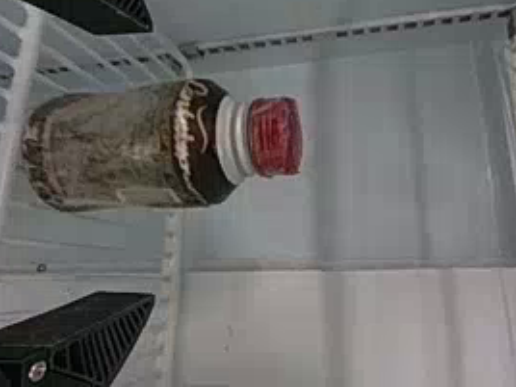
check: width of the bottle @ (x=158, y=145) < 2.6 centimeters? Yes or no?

no

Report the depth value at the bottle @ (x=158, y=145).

18.1 centimeters

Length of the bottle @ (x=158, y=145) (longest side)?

13.1 centimeters

